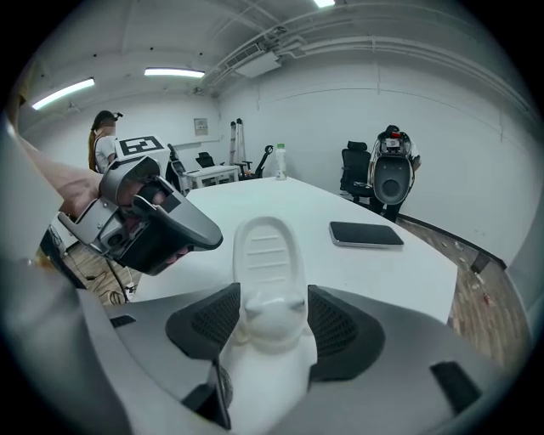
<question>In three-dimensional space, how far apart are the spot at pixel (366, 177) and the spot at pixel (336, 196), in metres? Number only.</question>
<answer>1.960</answer>
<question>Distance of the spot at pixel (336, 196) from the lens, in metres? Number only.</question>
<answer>0.471</answer>
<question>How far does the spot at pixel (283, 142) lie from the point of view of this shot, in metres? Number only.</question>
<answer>2.550</answer>
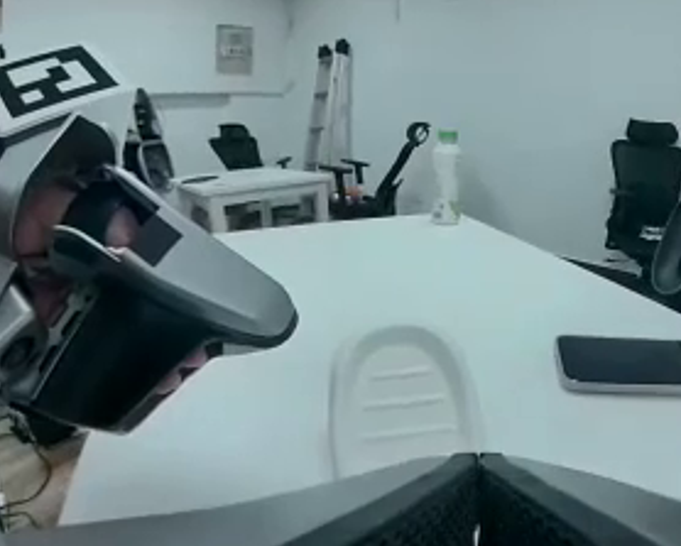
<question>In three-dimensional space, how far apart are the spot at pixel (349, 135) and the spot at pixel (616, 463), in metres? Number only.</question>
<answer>3.871</answer>
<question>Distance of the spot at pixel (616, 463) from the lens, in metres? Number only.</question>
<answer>0.177</answer>
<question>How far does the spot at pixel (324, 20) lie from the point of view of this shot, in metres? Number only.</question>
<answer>3.605</answer>
